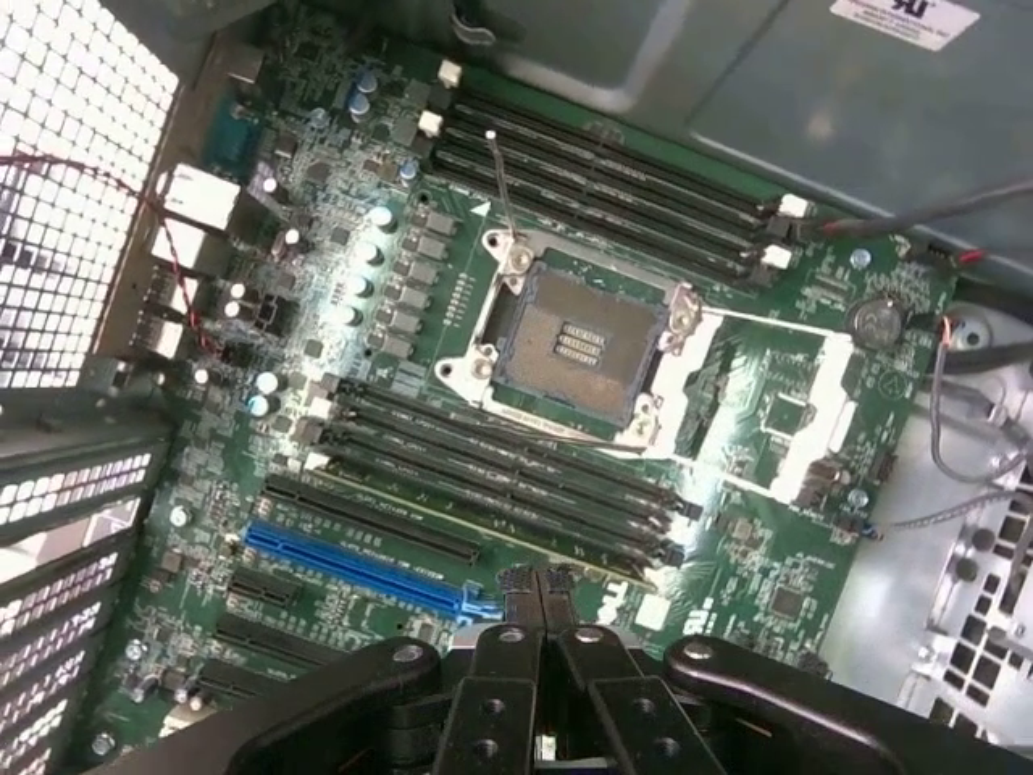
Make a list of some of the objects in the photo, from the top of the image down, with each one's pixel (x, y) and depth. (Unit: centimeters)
1. black cable: [986, 197]; 18.8 cm
2. black cable: [1006, 301]; 28.5 cm
3. green motherboard: [526, 330]; 25.9 cm
4. black cable: [957, 362]; 28.1 cm
5. black cable: [983, 407]; 28.7 cm
6. black cable: [1017, 459]; 25.8 cm
7. black cable: [1024, 499]; 27.1 cm

